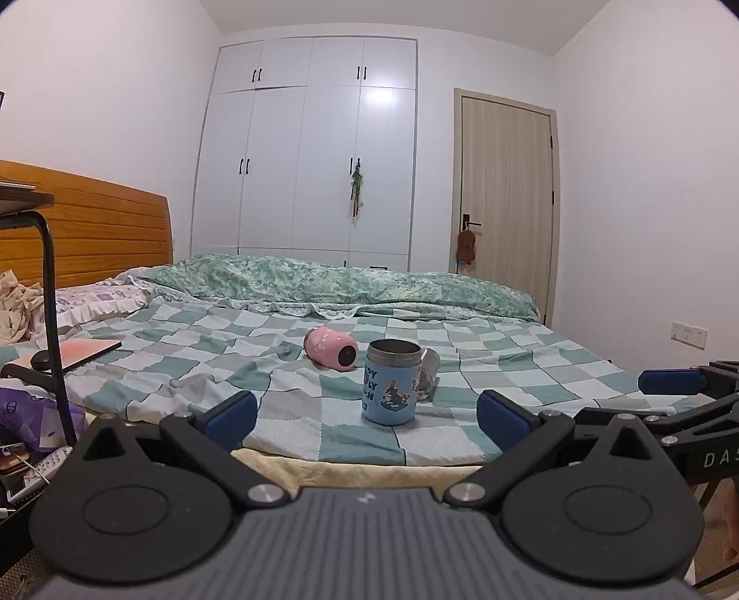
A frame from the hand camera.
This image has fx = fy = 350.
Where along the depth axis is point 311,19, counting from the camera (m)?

Approx. 2.092 m

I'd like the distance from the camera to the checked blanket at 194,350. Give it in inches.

Approx. 28.8 in

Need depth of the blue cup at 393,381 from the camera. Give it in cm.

Approx. 45.7 cm

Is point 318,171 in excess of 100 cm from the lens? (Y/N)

Y

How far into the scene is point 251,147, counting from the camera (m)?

Approx. 2.322 m

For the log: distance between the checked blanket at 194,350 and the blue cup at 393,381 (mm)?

Approx. 522 mm

